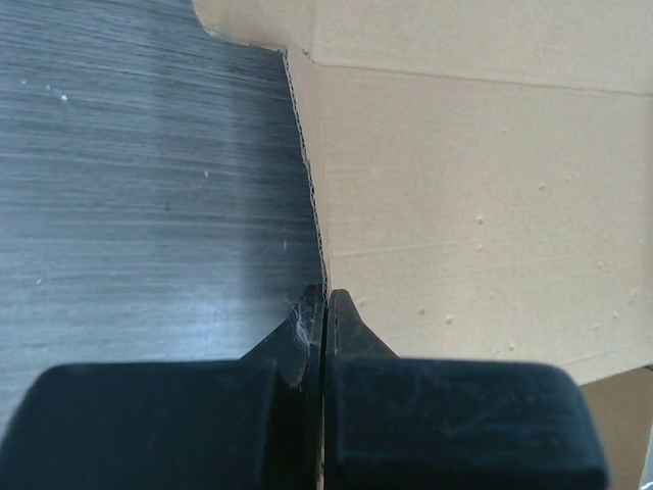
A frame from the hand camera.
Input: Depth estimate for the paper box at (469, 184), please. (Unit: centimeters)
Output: 23.7cm.
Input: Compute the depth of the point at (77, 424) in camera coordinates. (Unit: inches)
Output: 1.2in.
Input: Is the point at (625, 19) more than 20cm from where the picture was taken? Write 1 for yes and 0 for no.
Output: 1
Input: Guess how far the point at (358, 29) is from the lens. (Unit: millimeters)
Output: 198mm.
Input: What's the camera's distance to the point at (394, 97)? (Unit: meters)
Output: 0.210m.
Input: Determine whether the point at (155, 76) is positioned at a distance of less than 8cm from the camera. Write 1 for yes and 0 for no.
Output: 0
